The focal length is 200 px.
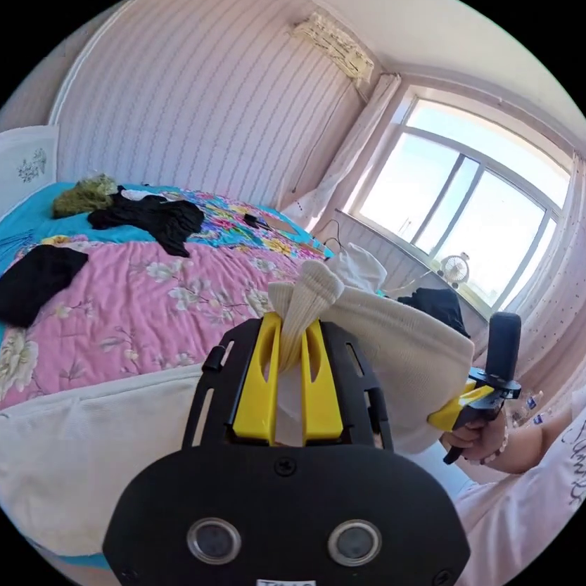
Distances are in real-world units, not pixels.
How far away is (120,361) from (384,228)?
219.0 centimetres

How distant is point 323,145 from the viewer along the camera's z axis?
183.8cm

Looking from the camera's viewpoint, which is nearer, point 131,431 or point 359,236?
point 131,431

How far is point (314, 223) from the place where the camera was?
2217 millimetres

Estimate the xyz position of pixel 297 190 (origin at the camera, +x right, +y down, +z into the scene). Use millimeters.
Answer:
(55, -1155, 2084)

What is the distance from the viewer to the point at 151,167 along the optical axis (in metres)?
1.155

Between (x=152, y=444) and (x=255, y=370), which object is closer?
(x=255, y=370)

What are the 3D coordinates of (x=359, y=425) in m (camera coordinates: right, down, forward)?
(0.024, 0.046, 0.057)

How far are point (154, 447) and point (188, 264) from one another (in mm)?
543

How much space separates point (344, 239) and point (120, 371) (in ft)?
6.933

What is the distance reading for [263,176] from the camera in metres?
1.779

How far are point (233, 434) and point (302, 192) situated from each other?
7.870ft

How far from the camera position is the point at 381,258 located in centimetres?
179.5

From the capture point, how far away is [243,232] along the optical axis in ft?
3.523

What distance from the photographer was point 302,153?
1793 millimetres

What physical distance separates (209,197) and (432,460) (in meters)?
1.935

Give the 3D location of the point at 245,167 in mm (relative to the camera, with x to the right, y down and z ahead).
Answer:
(-431, -1169, 1626)

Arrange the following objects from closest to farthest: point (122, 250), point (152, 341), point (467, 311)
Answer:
point (152, 341) → point (122, 250) → point (467, 311)

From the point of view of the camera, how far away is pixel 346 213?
2.105m

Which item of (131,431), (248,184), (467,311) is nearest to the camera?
(131,431)

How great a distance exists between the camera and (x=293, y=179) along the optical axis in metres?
1.968

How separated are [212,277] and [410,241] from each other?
1.856 metres

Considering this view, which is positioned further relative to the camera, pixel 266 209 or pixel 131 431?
pixel 266 209
